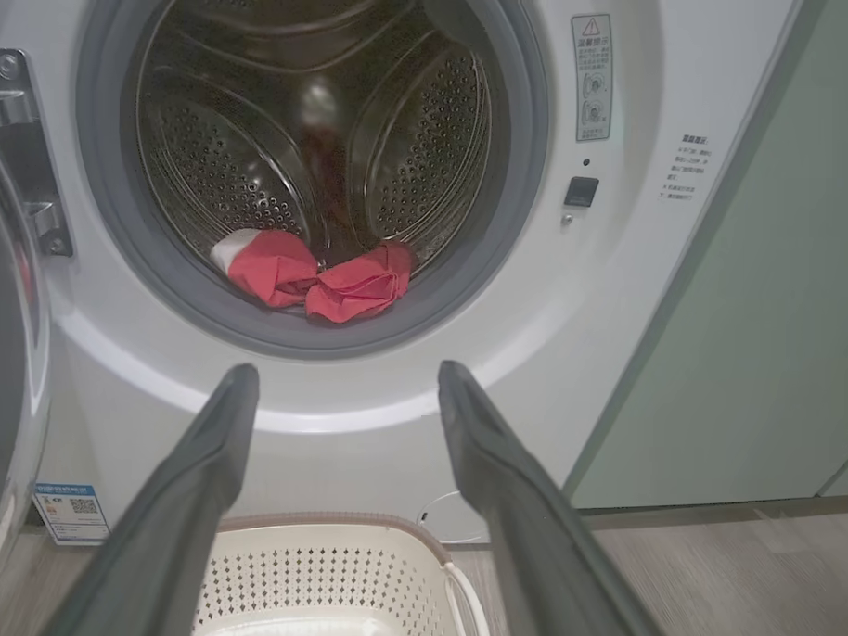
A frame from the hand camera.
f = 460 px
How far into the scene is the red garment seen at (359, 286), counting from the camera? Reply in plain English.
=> Looking through the camera, the red garment seen at (359, 286) is about 18.3 inches away.
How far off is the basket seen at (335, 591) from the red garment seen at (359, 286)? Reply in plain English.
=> Measured point to point, the red garment seen at (359, 286) and the basket seen at (335, 591) are 14.4 inches apart.
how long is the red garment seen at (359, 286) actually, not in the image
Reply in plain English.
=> At full length, the red garment seen at (359, 286) measures close to 4.6 inches.
